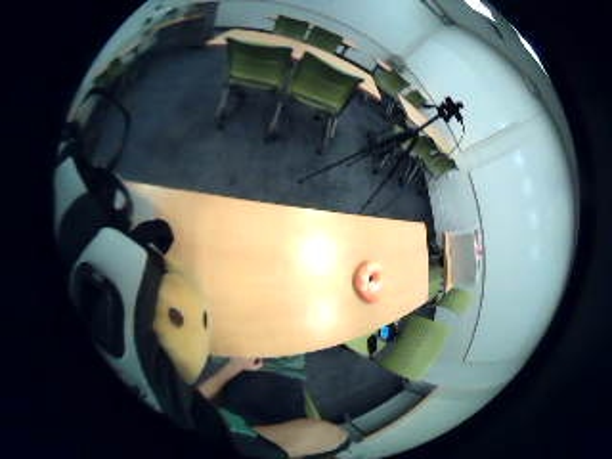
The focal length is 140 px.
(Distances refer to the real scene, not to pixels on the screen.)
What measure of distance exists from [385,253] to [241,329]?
0.57 meters

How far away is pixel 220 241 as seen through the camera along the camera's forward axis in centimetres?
33.4

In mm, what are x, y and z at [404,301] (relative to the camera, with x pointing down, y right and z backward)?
(383, 446, -552)

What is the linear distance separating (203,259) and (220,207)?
0.14 m

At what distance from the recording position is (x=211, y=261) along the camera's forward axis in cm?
31.4

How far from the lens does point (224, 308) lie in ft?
0.99

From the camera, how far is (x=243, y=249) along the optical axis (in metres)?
0.35

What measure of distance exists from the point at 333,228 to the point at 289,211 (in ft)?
0.51

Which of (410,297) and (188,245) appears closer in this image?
(188,245)

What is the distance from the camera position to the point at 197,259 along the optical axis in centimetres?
30.0

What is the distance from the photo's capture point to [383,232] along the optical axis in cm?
55.6

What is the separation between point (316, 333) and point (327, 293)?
0.14 meters

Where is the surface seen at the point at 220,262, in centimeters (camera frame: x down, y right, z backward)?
(10.8, -23.0, -32.4)

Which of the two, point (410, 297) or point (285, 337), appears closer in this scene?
point (285, 337)

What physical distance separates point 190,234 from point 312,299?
0.39 m

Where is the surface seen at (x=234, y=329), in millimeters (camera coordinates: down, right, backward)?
(293, -205, -297)

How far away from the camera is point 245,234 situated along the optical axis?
1.195 ft

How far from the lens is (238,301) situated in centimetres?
32.1

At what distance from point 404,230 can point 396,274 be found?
213 mm

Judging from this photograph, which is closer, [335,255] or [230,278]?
[230,278]

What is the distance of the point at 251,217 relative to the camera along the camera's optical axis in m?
0.38
